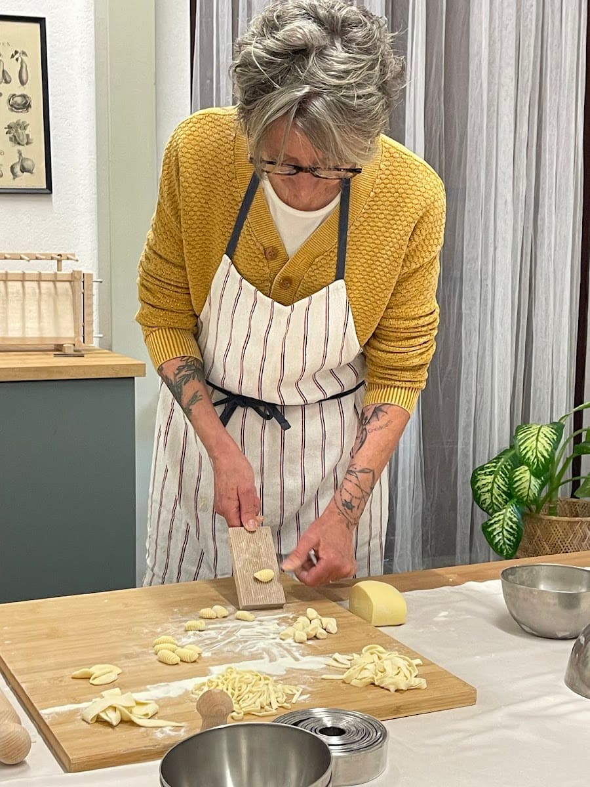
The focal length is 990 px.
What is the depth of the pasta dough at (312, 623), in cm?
124.6
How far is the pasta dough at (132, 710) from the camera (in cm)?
99.6
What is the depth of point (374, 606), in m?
1.304
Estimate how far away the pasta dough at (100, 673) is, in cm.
110.3
